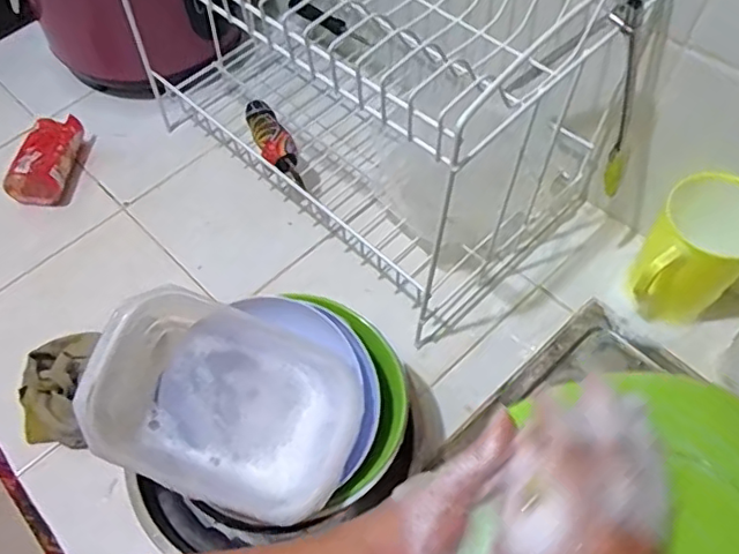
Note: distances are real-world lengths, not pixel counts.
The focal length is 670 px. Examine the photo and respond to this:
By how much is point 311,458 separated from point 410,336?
20.6 centimetres

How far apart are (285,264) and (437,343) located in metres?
0.183

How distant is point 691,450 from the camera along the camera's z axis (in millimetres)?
394

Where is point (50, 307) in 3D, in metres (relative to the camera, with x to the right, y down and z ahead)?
(-0.340, 0.033, 0.692)

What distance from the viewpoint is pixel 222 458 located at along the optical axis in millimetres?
493

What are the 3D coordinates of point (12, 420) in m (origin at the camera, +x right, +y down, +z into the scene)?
(-0.338, 0.136, 0.612)

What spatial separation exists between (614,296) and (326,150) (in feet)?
1.147

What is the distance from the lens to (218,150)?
793 millimetres

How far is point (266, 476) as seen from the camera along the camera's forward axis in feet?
1.623

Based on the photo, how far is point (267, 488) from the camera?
48.9 centimetres

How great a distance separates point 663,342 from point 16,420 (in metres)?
0.621

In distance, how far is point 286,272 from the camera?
711 millimetres

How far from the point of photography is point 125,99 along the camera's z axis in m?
0.852

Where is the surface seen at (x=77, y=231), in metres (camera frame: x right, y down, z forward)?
(-0.336, -0.053, 0.753)

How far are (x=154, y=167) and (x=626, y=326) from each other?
551 mm

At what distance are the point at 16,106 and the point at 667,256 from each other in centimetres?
78.5

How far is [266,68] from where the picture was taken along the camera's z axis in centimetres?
84.6

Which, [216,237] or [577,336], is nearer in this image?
[577,336]

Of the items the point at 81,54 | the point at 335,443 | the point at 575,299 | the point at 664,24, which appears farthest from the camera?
the point at 81,54

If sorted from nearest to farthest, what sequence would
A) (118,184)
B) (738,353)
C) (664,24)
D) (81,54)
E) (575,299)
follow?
1. (664,24)
2. (738,353)
3. (575,299)
4. (118,184)
5. (81,54)

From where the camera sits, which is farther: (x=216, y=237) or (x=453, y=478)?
(x=216, y=237)

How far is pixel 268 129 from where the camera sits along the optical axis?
0.698 metres
